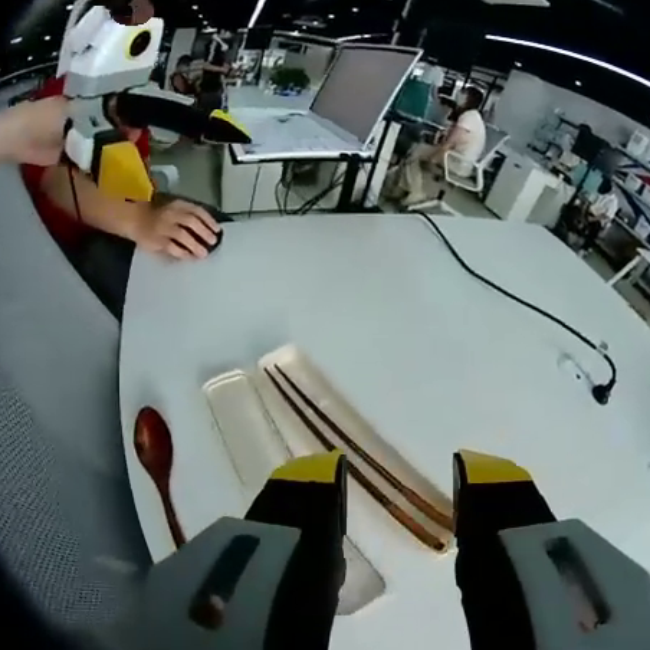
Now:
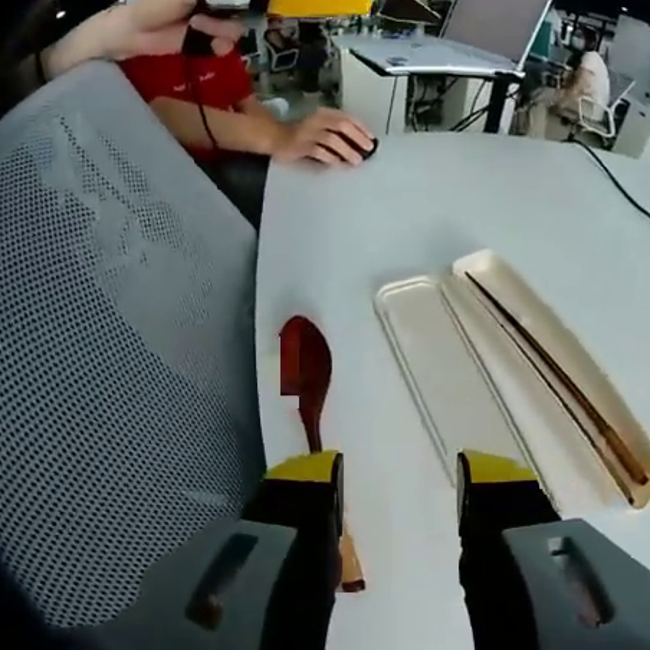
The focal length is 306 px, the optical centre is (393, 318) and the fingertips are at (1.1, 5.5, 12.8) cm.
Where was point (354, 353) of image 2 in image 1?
[189, 437]
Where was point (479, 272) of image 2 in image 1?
[286, 364]
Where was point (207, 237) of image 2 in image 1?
[80, 333]
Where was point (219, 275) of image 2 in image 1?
[88, 365]
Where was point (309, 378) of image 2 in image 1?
[159, 460]
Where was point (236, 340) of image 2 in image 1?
[104, 426]
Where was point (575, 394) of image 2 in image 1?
[371, 463]
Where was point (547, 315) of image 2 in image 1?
[338, 399]
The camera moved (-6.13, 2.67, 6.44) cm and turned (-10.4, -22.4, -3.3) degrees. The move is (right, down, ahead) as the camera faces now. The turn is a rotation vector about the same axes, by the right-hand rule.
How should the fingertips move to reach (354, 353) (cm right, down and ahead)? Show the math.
Match in image 1: (189, 437)
Lens distortion: too large to triangulate
Depth ≈ 21.3 cm
Right of the camera = (x − centre x) × depth ÷ focal length = (354 − 393) × 21.3 ÷ 306 = -2.7 cm
Down from the camera = (y − centre y) × depth ÷ focal length = (353 − 318) × 21.3 ÷ 306 = 2.4 cm
Offset = (right, down, depth) − fingertips = (-2.7, 2.4, 21.3) − (1.1, 5.5, 12.8) = (-3.8, -3.1, 8.5) cm
If I closed now, would that point be between the fingertips? no
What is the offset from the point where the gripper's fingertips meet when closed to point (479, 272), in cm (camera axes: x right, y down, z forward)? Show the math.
Match in image 1: (286, 364)
Lens distortion: too large to triangulate
Depth ≈ 25.1 cm
Right of the camera ≈ 7.3 cm
Down from the camera ≈ -3.9 cm
Offset = (right, down, depth) − fingertips = (7.3, -3.9, 25.1) − (1.1, 5.5, 12.8) = (6.2, -9.4, 12.3) cm
If I closed now, would that point be between the fingertips? no
